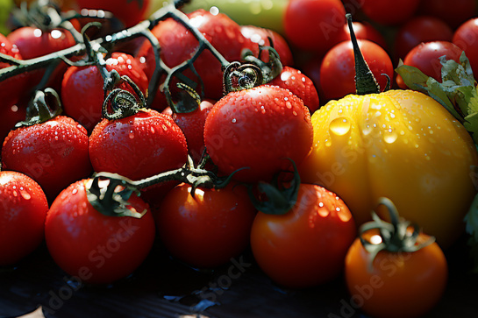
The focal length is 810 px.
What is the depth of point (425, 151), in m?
0.32
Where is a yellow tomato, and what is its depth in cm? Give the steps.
Position in the image: (395, 159)
Edges: (312, 122), (475, 192)
Span in pixels = sqrt((475 - 312)^2 + (192 - 122)^2) = 177 px
True span: about 7.0 cm
Distance = focal length * true span / span in pixels = 810 * 7.0 / 177 = 32.0 cm
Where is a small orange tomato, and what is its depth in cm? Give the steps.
Position in the image: (395, 271)
Edges: (359, 237), (433, 307)
Span in pixels = sqrt((433 - 359)^2 + (307 - 237)^2) = 102 px
True span: about 3.6 cm
Distance = focal length * true span / span in pixels = 810 * 3.6 / 102 = 28.6 cm
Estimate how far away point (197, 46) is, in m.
0.38
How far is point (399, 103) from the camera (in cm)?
33.2
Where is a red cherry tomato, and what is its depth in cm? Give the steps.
Position in the image: (96, 236)
Edges: (45, 220), (147, 253)
Span in pixels = sqrt((147 - 45)^2 + (253 - 220)^2) = 107 px
True span: about 4.1 cm
Distance = focal length * true span / span in pixels = 810 * 4.1 / 107 = 31.0 cm
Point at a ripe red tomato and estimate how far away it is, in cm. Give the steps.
Position in the image: (189, 44)
Edges: (139, 48), (257, 46)
Span in pixels = sqrt((257 - 139)^2 + (48 - 46)^2) = 118 px
True span: about 5.5 cm
Distance = focal length * true span / span in pixels = 810 * 5.5 / 118 = 37.8 cm
